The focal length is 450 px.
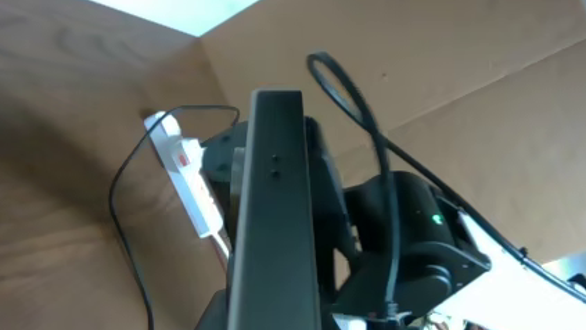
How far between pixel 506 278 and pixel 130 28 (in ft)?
2.396

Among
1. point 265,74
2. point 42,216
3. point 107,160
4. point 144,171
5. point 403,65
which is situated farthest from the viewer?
point 265,74

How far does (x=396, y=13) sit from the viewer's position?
3.199 feet

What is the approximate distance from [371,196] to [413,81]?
29.50 inches

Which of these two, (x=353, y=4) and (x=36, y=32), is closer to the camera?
(x=36, y=32)

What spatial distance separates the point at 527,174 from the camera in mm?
967

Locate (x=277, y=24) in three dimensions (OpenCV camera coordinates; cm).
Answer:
(-3.6, -32.9, 104.5)

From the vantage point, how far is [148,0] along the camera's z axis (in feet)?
2.638

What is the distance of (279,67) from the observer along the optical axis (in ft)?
3.473

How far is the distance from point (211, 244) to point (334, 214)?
1.650ft

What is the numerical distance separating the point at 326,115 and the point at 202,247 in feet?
1.553

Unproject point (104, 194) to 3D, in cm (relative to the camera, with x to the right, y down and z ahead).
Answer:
(-22.7, 3.6, 53.6)

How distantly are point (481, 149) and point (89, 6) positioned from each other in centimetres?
81.1

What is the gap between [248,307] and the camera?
7.2cm

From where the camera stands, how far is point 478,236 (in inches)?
11.81

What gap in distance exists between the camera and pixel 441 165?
100.3cm

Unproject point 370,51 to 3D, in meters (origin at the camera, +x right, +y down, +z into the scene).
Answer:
(0.172, -0.252, 1.002)

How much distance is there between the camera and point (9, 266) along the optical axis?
0.379 metres

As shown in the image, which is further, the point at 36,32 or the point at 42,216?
the point at 36,32

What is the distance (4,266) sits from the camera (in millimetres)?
375

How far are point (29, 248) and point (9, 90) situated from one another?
0.174 m

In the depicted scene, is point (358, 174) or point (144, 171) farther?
point (358, 174)

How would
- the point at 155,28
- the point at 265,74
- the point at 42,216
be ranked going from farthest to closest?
the point at 265,74
the point at 155,28
the point at 42,216
